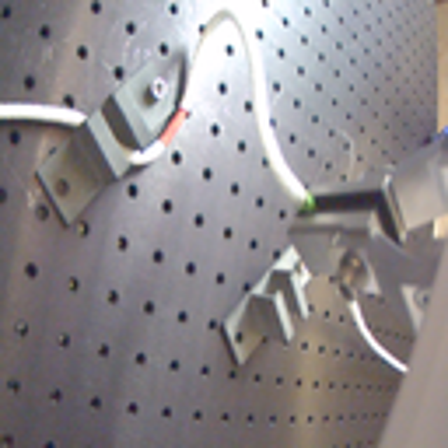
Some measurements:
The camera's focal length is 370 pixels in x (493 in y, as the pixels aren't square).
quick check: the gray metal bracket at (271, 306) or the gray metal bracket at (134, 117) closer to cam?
gray metal bracket at (134, 117)
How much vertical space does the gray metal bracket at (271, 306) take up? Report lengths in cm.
3.0
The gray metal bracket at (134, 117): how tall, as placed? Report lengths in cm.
2.6
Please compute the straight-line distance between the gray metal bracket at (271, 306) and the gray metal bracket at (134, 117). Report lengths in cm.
13.5
